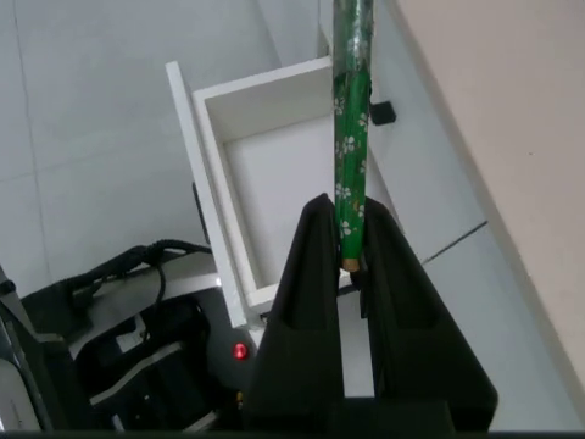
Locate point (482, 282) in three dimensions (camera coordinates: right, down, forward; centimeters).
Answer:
(14.6, 4.9, 29.7)

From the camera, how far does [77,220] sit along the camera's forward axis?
3.677ft

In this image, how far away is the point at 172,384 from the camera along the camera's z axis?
0.764 meters

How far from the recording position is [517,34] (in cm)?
27.0

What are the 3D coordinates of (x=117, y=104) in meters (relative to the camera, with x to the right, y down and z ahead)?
(-0.520, -0.343, 1.209)

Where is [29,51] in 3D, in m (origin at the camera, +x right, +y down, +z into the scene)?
(-0.838, -0.536, 1.310)

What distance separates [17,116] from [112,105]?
0.986ft

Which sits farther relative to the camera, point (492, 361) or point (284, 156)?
point (284, 156)

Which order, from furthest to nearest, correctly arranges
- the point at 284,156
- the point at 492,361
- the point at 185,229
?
the point at 185,229 → the point at 284,156 → the point at 492,361

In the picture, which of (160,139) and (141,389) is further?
(160,139)

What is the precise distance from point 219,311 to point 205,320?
1.40 inches

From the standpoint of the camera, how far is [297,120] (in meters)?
0.715

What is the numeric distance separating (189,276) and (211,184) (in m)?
0.330

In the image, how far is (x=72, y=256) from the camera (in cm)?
109.3

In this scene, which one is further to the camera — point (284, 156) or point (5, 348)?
point (284, 156)

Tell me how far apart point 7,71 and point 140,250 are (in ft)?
3.025

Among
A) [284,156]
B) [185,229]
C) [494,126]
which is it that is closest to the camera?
[494,126]

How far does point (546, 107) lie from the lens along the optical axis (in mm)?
252

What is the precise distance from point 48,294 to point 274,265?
0.444 meters

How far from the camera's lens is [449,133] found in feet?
0.844

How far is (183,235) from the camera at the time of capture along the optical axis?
106.6 cm

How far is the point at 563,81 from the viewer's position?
0.258 m

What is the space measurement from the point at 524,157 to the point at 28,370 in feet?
1.206
